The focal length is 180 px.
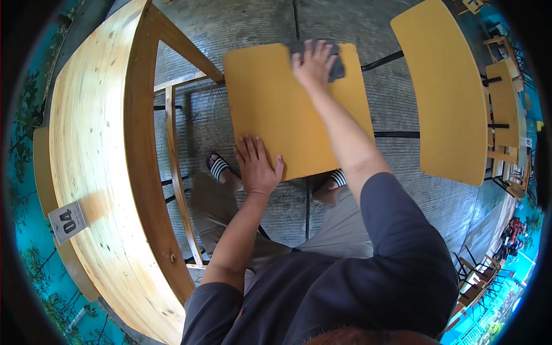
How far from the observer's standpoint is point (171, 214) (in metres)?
0.992

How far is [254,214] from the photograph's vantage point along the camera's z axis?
0.420 meters

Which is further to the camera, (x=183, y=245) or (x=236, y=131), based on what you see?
(x=183, y=245)

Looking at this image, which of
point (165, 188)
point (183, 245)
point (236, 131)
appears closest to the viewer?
point (236, 131)

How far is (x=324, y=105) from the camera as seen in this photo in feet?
1.264

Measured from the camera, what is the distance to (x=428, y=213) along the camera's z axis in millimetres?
1003

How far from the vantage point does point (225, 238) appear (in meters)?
0.334

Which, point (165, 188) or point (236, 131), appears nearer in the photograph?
point (236, 131)

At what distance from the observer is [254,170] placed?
1.571 ft

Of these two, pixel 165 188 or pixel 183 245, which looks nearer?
pixel 165 188

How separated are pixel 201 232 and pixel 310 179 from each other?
66.8 cm

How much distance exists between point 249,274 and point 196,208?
237 millimetres

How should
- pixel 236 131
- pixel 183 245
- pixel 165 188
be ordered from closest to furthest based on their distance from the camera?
pixel 236 131 < pixel 165 188 < pixel 183 245

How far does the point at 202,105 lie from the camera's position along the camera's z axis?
874 millimetres

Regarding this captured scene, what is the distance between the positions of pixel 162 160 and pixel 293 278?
102.9 cm

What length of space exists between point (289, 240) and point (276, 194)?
31.3cm

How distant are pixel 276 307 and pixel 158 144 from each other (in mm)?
1066

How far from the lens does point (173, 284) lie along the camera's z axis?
0.915 ft

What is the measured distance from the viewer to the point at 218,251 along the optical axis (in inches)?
12.20

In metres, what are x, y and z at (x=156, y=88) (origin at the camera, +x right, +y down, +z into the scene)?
(-0.680, -0.458, 0.718)

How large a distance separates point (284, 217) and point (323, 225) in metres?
0.495

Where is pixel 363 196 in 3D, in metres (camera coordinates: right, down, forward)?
(0.140, 0.041, 0.270)

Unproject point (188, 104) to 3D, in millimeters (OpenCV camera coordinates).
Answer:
(-528, -386, 872)
